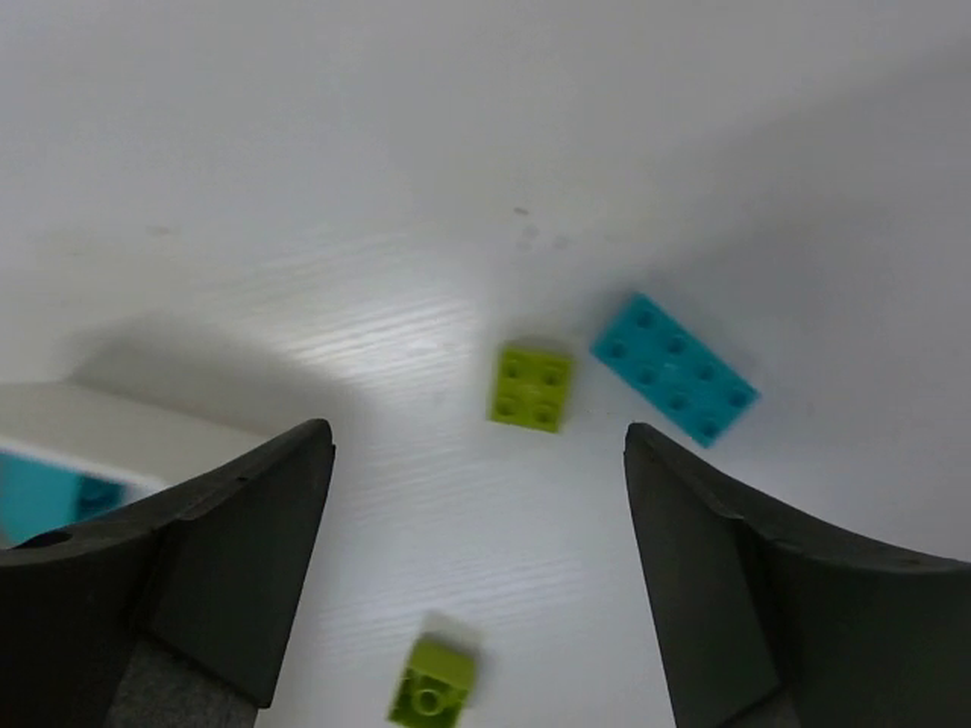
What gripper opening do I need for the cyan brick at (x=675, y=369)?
3.1 cm.
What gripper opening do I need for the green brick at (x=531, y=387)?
3.0 cm.
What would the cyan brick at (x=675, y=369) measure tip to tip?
6.3 cm.
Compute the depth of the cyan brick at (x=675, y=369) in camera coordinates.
23.7 cm.
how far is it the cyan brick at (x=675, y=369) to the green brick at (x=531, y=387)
5.8 cm.
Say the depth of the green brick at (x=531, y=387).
24.5 cm.
